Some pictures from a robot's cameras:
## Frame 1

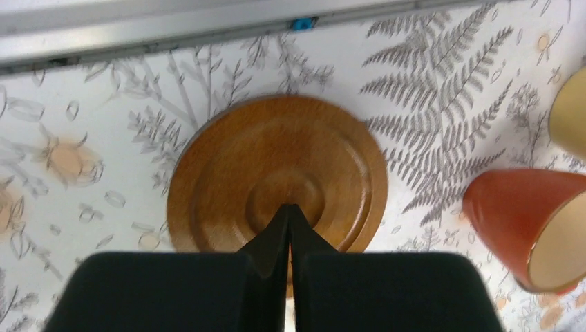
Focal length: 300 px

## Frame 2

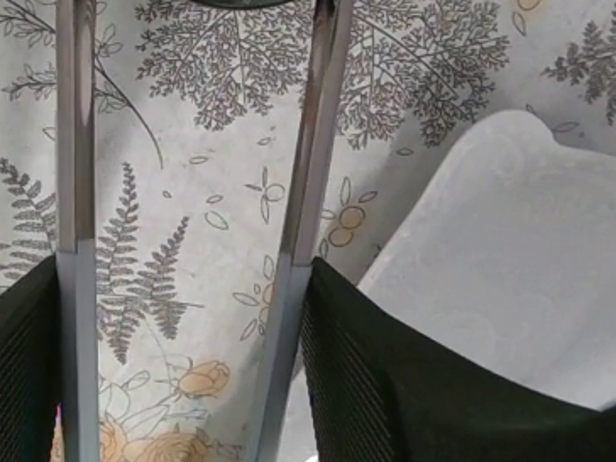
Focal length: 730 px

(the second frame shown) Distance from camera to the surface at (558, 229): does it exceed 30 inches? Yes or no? no
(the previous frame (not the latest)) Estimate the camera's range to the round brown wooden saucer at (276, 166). 5.5 inches
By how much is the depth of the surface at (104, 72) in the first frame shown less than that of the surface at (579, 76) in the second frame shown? 5.8 inches
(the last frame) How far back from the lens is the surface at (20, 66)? 7.3 inches
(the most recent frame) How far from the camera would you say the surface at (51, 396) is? 4.6 inches
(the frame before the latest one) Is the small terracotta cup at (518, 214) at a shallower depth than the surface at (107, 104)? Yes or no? no
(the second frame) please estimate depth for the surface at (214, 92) 8.3 inches
